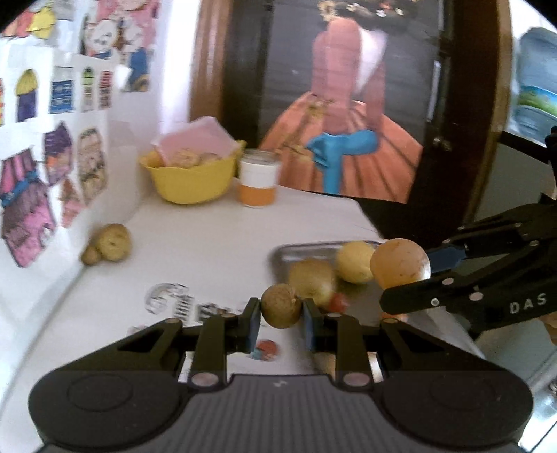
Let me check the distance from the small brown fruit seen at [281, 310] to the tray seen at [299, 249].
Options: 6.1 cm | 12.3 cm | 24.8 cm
24.8 cm

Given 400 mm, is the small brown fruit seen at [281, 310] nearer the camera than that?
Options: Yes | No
Yes

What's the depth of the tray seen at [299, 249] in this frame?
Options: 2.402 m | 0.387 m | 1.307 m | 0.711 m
0.387 m

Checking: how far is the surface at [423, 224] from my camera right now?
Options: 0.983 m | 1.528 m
0.983 m

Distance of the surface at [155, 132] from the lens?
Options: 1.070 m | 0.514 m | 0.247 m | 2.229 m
0.514 m

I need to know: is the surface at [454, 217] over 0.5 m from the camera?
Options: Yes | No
Yes

